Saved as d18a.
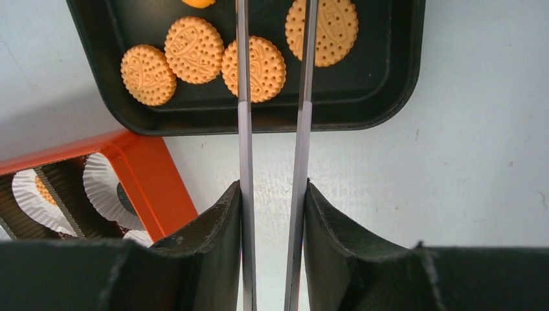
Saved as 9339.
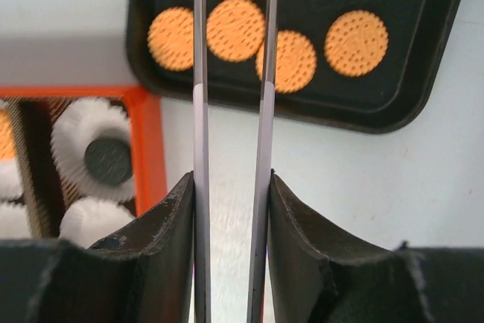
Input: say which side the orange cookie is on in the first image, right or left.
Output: Left
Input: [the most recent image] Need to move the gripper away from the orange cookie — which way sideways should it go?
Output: Left
